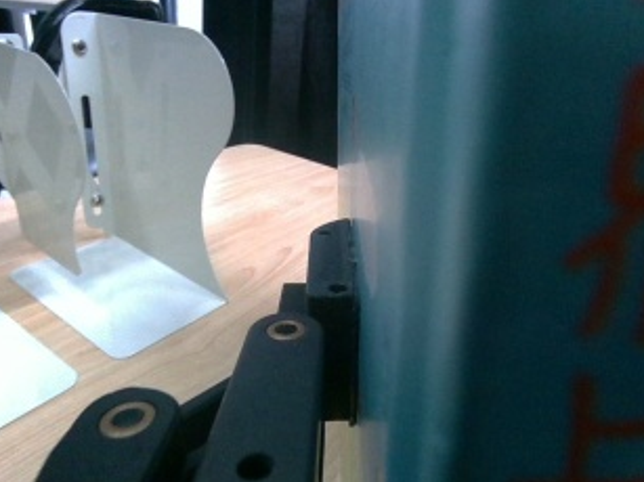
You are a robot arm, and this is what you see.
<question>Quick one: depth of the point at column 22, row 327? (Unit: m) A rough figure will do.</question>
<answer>0.28</answer>
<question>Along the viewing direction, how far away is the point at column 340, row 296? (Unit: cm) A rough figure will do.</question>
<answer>9</answer>
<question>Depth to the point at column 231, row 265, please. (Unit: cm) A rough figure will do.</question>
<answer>37</answer>
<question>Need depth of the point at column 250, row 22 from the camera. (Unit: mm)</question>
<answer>1387</answer>
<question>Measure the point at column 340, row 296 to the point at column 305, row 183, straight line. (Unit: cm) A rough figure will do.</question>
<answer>47</answer>
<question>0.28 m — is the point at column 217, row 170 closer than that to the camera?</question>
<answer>No.</answer>
